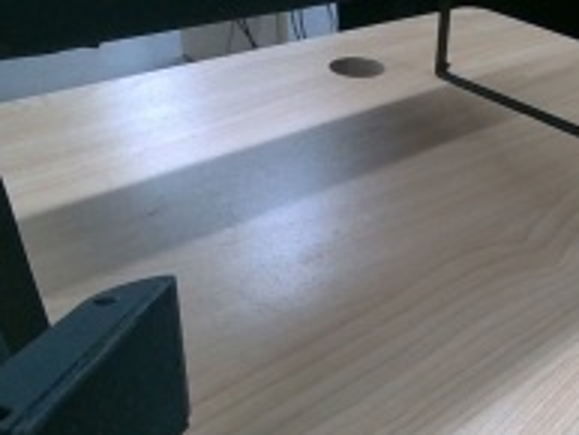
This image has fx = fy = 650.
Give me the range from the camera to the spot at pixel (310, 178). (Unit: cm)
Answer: 40.2
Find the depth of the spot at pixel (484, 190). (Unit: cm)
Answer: 38.8
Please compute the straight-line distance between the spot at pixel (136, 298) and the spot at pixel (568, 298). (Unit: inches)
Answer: 10.3
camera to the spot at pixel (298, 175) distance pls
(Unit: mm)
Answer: 407
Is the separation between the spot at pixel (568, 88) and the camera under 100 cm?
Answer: Yes
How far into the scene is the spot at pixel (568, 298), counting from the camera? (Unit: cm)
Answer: 29.8
